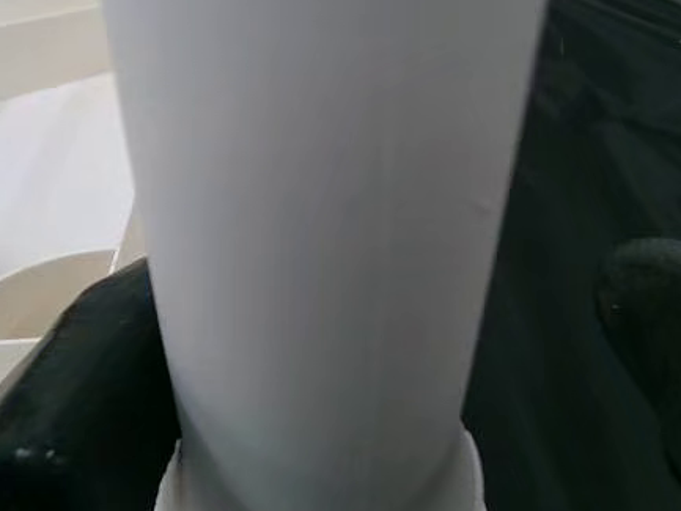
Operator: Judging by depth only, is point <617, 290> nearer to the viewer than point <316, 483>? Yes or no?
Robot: No.
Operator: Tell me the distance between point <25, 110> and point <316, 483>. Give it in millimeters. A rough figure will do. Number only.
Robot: 303
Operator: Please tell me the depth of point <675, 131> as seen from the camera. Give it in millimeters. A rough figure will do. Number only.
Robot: 319
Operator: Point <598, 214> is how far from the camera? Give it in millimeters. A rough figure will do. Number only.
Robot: 265
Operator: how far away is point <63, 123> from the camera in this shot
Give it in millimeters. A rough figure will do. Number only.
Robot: 303
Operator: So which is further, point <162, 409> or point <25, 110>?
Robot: point <25, 110>
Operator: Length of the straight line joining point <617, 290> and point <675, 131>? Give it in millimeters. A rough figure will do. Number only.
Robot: 274
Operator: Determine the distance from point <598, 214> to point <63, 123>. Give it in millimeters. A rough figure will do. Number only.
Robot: 248
